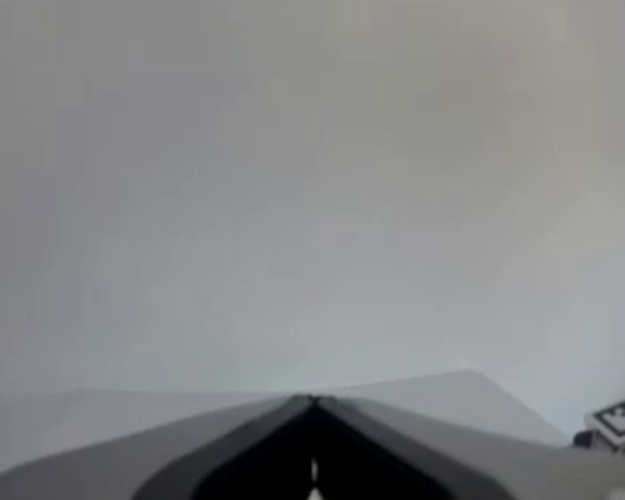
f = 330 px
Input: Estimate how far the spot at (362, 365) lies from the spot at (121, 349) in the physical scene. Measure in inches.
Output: 16.5 in.
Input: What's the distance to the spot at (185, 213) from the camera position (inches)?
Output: 18.0 in.
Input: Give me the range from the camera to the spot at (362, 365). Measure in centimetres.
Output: 59.5 cm.
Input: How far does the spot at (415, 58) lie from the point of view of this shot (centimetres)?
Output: 49.7 cm.
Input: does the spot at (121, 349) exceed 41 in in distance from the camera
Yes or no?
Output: No.
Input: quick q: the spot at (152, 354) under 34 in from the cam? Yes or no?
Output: Yes.
